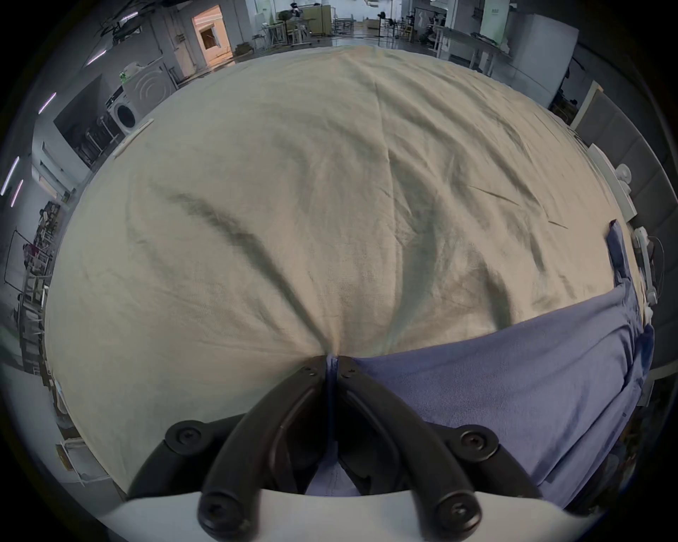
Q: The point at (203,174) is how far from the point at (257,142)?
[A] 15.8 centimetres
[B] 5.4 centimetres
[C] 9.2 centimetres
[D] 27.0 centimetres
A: B
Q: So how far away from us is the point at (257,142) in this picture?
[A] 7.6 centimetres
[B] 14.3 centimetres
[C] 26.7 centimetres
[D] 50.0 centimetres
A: B
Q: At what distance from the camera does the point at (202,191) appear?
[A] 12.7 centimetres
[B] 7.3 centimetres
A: A
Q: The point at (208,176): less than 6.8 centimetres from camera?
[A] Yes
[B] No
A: B
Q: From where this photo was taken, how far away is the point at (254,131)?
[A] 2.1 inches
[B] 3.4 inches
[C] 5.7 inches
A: C
